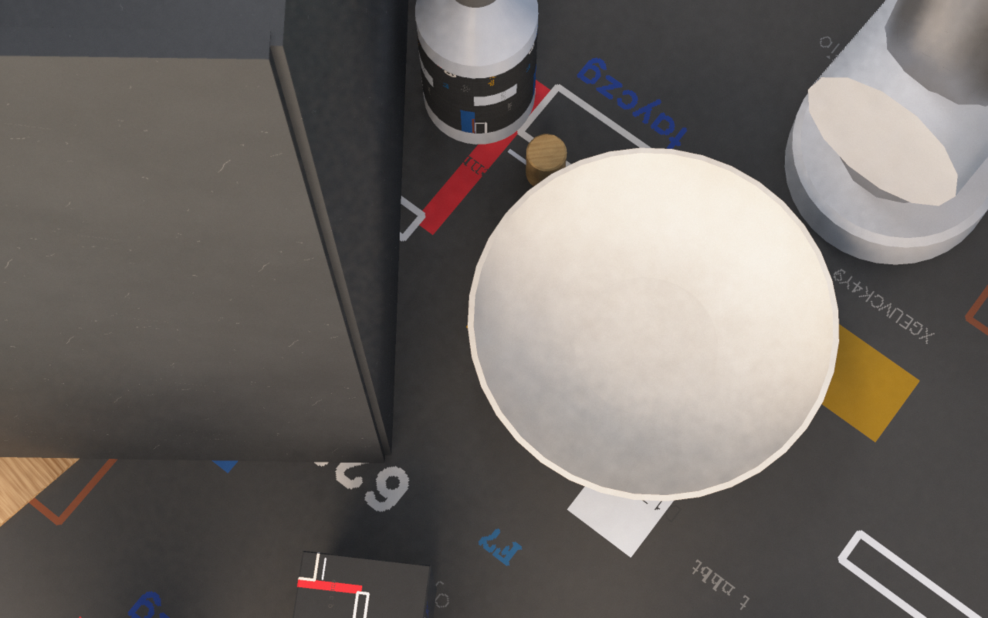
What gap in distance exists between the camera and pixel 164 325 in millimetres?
698

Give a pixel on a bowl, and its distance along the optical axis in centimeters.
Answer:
(653, 324), 94.5 centimeters

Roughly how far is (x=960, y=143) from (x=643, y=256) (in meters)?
0.202

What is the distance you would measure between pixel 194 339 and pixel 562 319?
0.282m

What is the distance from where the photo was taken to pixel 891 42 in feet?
2.680

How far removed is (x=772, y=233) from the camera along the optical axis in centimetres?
93.1

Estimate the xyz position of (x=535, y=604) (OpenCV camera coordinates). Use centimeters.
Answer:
(2.2, 15.5, 90.1)

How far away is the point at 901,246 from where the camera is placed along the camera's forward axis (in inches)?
36.61

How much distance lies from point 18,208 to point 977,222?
566 millimetres

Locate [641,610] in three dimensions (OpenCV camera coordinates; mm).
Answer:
(77, 158, 900)

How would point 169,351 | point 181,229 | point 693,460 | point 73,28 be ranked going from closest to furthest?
point 73,28 → point 181,229 → point 169,351 → point 693,460

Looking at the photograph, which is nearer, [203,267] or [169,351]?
[203,267]

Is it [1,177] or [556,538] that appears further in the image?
[556,538]

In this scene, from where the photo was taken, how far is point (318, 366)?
75.0 centimetres

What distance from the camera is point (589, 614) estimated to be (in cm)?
90.0

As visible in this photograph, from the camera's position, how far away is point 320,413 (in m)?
0.827

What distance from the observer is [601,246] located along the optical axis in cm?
95.4

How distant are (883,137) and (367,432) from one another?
11.57 inches
